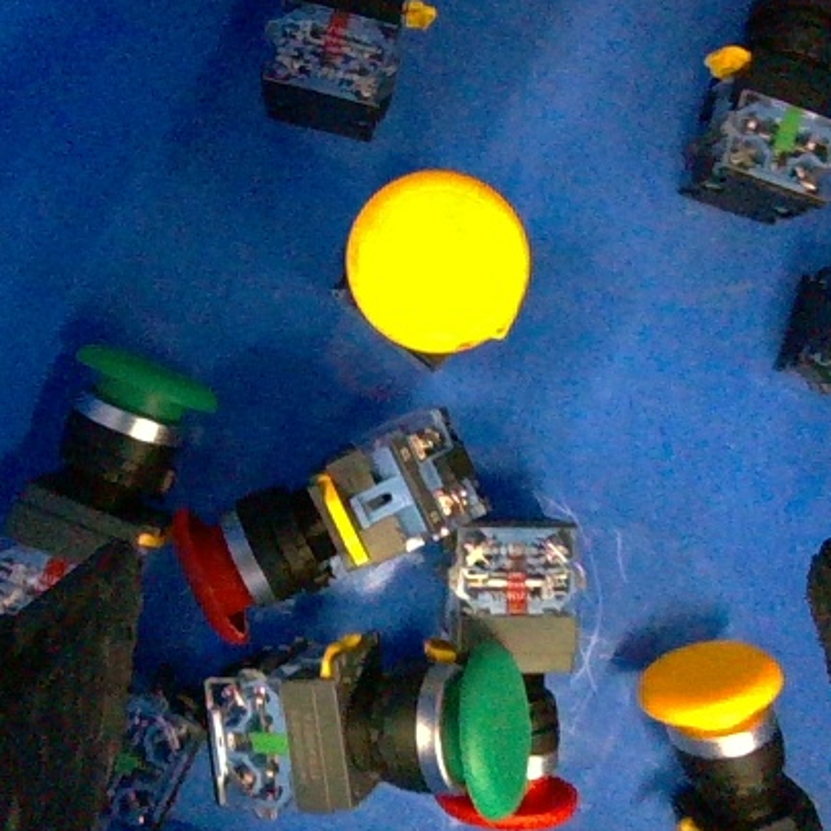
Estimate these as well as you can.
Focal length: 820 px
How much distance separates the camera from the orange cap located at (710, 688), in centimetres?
20.5 centimetres
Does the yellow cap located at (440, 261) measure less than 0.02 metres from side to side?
no
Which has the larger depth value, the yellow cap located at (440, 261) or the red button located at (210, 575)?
the red button
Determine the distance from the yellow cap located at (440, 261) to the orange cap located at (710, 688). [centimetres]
13.2 centimetres
